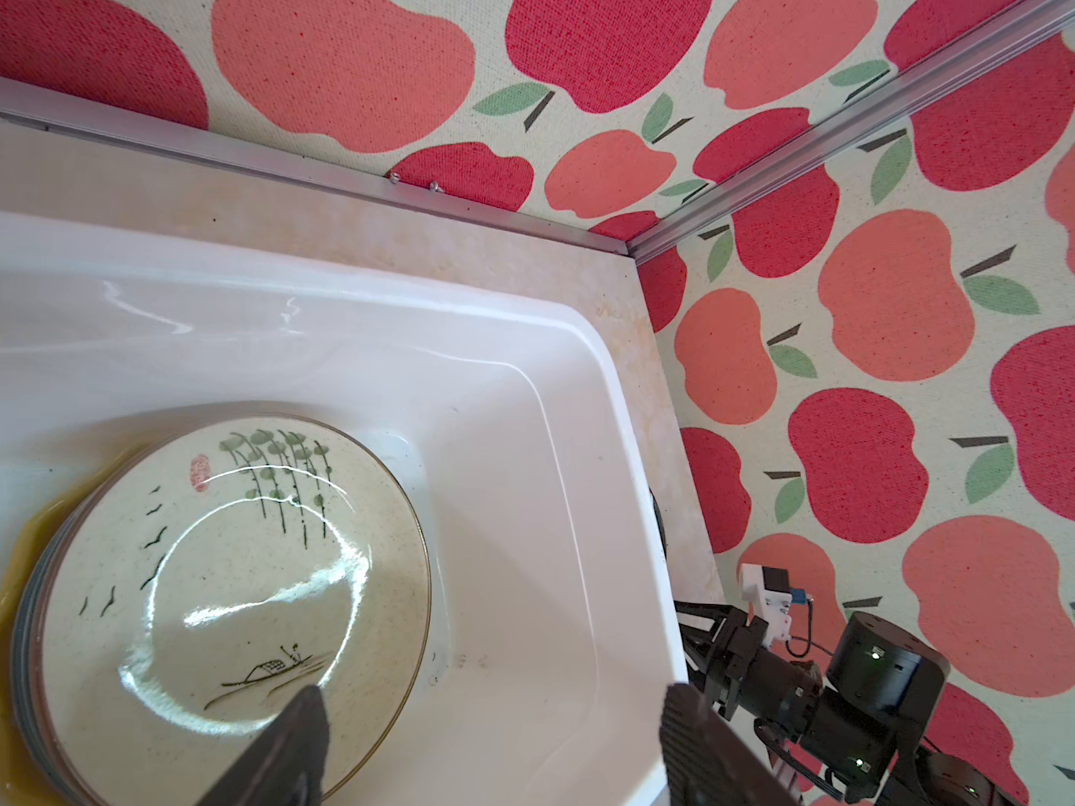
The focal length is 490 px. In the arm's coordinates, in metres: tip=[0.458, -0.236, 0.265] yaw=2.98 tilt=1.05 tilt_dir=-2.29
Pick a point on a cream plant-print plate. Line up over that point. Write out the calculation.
Cream plant-print plate: pixel (232, 583)
Going straight down, the gripper lands at: (217, 656)
Gap right in the image ≈ 0.001 m
Gap up in the image ≈ 0.032 m
Image right, in the arm's axes = (cos(yaw), sin(yaw)) = (cos(2.98), sin(2.98)) = (-0.987, 0.161)
Image up, in the arm's axes = (-sin(yaw), cos(yaw)) = (-0.161, -0.987)
Move = gap right * image right + gap up * image up = 0.001 * (-0.987, 0.161) + 0.032 * (-0.161, -0.987) = (-0.006, -0.031) m
Target = tip + move = (0.458, -0.236) + (-0.006, -0.031) = (0.452, -0.267) m
Distance to move = sqrt((-0.006)^2 + (-0.031)^2) = 0.032 m
Lined up before the move (within 0.02 m)? 0.032 >= 0.02, so no
